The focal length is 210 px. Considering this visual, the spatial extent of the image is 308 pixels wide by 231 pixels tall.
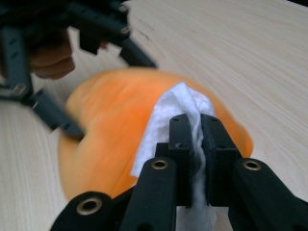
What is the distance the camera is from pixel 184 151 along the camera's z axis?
0.07m

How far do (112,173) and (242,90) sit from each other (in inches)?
8.75

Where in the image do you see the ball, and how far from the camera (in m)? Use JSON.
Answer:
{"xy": [107, 130], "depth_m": 0.101}

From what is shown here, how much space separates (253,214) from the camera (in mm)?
50

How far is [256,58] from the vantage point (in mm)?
309

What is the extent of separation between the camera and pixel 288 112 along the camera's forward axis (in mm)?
231

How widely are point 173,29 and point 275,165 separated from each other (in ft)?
1.00

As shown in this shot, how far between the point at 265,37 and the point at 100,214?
39.6 centimetres

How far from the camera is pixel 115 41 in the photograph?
0.579 feet

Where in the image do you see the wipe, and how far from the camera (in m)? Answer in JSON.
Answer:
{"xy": [180, 103], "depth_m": 0.104}

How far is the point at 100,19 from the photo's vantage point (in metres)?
0.17

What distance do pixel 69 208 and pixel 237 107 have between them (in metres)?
0.23

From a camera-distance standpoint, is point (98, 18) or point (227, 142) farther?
point (98, 18)

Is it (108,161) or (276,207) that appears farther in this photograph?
(108,161)

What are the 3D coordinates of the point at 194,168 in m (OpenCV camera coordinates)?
(0.016, 0.021, 0.082)

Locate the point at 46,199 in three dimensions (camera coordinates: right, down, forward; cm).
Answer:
(-9.5, 7.5, 19.5)

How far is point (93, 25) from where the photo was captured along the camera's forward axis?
0.17 meters

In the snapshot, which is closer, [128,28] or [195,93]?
[195,93]

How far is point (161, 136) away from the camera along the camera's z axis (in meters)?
0.10
